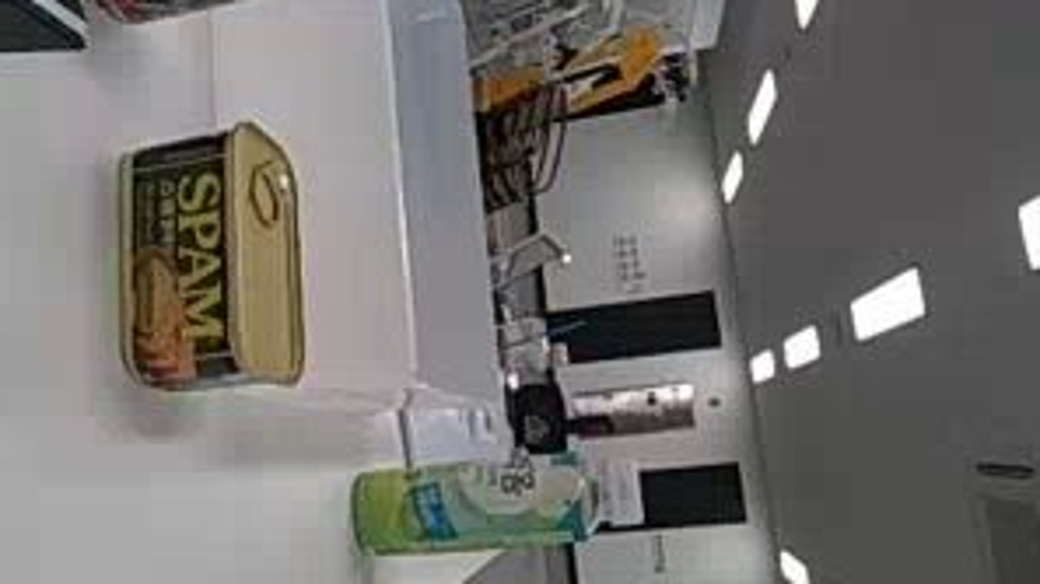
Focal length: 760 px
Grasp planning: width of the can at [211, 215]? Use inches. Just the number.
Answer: 2.9
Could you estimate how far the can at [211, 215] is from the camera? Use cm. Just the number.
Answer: 27.8
